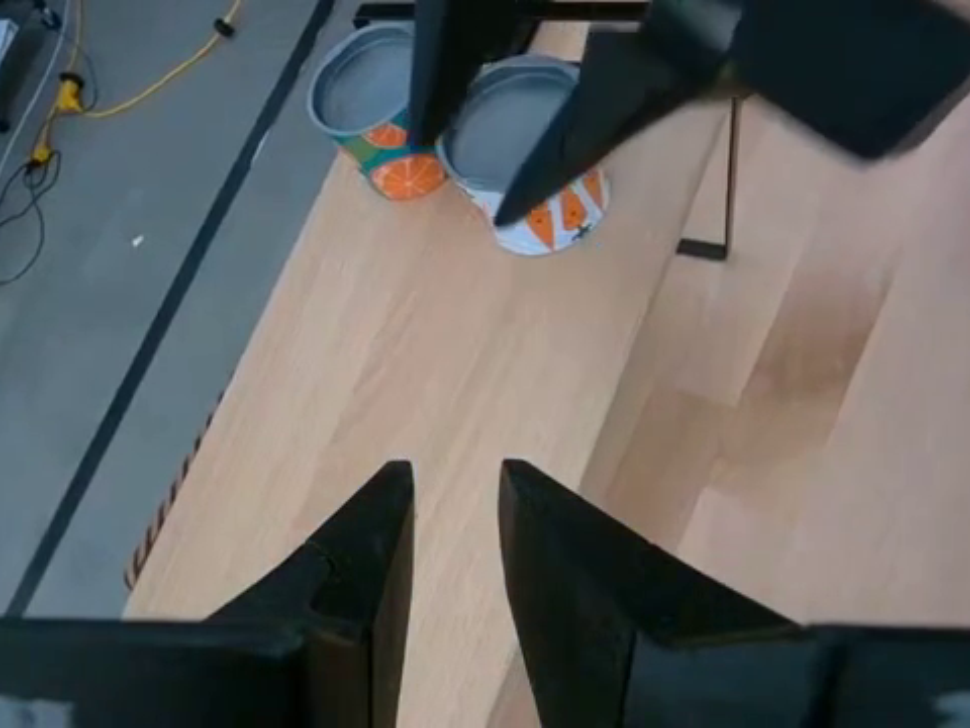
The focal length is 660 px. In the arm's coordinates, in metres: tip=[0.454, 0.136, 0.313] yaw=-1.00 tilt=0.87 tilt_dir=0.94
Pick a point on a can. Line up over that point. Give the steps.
Can: at (356, 102)
Going straight down, the gripper lands at: (635, 623)
Gap right in the picture ≈ -0.075 m
Gap up in the picture ≈ 0.227 m
Picture right, in the arm's axes = (cos(yaw), sin(yaw)) = (cos(-1.00), sin(-1.00)) = (0.540, -0.841)
Picture up, in the arm's axes = (-sin(yaw), cos(yaw)) = (0.841, 0.540)
Move = gap right * picture right + gap up * picture up = -0.075 * (0.540, -0.841) + 0.227 * (0.841, 0.540) = (0.150, 0.186) m
Target = tip + move = (0.454, 0.136) + (0.150, 0.186) = (0.604, 0.322) m
Distance to move = sqrt(0.150^2 + 0.186^2) = 0.239 m
Already lined up (within 0.02 m)? 0.239 >= 0.02, so no
